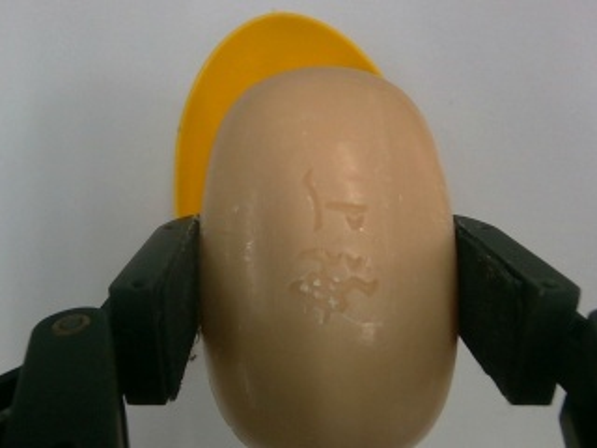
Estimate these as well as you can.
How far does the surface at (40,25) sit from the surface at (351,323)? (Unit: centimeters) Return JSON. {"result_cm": 19.7}
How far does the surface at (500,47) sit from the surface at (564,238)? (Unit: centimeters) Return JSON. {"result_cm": 9.4}
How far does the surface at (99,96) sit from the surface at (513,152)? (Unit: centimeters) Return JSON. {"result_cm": 18.8}
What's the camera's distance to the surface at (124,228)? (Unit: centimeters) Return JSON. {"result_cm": 16.9}
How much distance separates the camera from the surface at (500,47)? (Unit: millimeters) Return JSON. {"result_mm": 195}
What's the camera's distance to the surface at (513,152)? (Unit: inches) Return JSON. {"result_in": 7.4}
